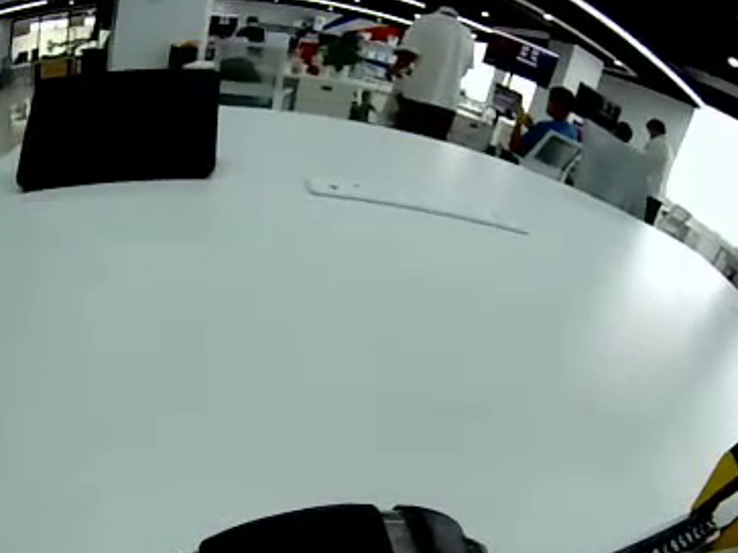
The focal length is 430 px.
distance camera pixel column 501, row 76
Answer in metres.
Roughly 5.112 m.
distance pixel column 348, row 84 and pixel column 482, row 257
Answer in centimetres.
325.1 cm
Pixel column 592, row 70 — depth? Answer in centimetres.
I'd say 564.9 cm.
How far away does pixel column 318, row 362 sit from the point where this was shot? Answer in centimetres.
Its depth is about 22.5 cm.
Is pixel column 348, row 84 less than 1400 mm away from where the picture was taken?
No.
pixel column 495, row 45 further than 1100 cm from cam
No.
